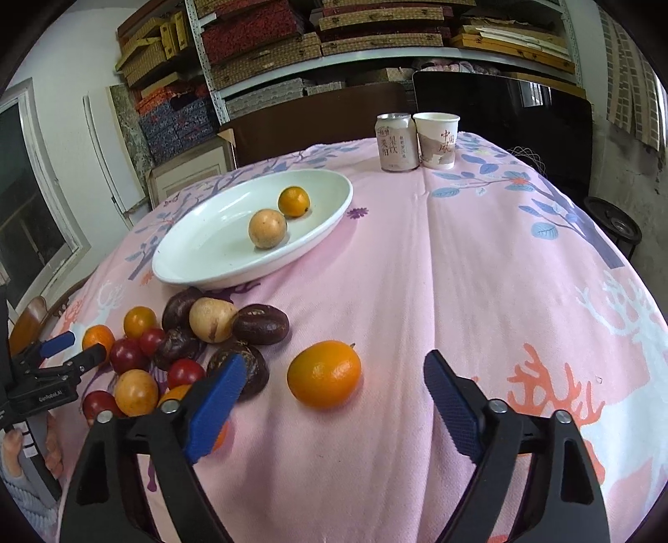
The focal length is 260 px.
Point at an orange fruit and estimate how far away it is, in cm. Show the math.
Pixel: (323, 376)
Edges: (295, 357), (354, 389)
Size in pixels = sqrt((354 - 295)^2 + (389 - 357)^2) = 67 px
Real size ≈ 3.5 cm
Distance from the camera = focal length * real size / size in pixels = 260 * 3.5 / 67 = 13.6 cm
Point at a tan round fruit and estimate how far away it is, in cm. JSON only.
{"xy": [267, 227], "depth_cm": 24.1}
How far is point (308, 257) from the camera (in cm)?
24.4
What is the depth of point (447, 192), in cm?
28.1
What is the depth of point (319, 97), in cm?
91.1
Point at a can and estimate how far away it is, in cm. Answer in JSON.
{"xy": [395, 129], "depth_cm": 32.1}
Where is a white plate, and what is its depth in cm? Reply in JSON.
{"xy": [207, 249], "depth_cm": 29.4}
